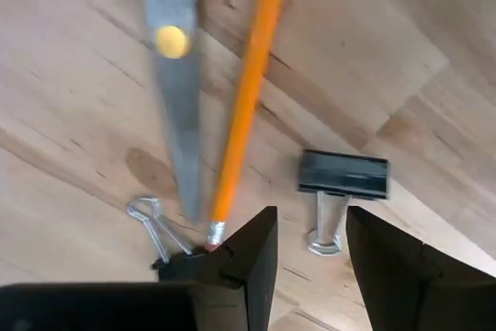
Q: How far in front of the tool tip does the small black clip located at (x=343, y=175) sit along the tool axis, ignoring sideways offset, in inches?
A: 0.5 inches
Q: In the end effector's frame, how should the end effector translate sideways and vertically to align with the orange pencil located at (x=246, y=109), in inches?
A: Left by 1.0 inches, up by 1.5 inches
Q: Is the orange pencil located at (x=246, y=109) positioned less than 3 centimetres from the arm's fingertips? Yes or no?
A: No
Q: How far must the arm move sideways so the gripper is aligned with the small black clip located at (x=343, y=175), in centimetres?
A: Right by 1.1 centimetres
